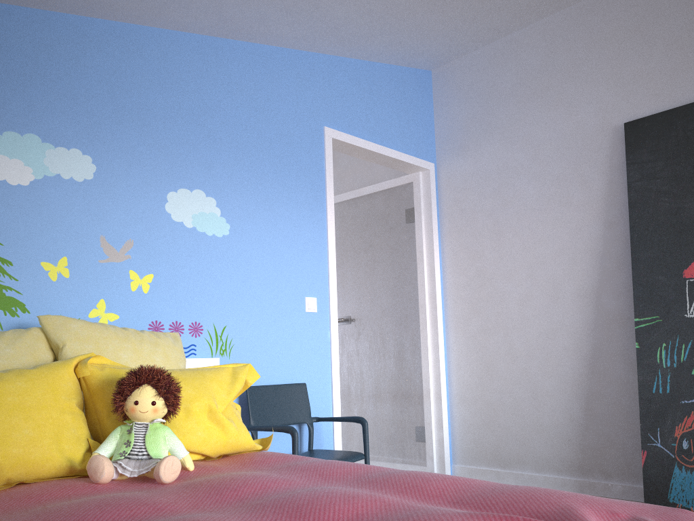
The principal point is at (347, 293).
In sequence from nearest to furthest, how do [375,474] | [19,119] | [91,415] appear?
[375,474] < [91,415] < [19,119]

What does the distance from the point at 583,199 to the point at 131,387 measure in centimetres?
274

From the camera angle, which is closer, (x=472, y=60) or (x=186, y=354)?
(x=186, y=354)

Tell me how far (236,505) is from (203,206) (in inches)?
71.6

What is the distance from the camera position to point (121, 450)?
1.67 meters

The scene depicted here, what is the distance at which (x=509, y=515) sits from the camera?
1070 mm

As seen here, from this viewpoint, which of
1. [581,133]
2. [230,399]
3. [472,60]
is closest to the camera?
[230,399]

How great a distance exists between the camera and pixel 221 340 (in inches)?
112

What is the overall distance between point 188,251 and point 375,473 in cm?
156

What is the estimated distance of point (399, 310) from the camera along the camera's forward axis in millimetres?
4220

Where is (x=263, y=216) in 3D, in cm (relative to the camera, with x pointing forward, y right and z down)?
(310, -43, -40)

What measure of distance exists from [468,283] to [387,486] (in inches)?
105

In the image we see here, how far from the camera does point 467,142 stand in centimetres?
404

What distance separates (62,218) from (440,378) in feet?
8.26

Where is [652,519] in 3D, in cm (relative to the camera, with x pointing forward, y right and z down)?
(116, 59, 44)

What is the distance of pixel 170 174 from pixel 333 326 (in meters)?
1.19

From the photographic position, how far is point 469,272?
13.0 feet

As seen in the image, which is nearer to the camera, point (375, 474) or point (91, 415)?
point (375, 474)

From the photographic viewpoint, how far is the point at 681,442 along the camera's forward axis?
283 centimetres

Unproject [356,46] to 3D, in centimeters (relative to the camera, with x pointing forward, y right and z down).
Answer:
(352, 6, -145)

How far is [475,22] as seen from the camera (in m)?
3.51

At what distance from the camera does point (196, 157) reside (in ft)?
9.36

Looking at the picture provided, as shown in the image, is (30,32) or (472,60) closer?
(30,32)
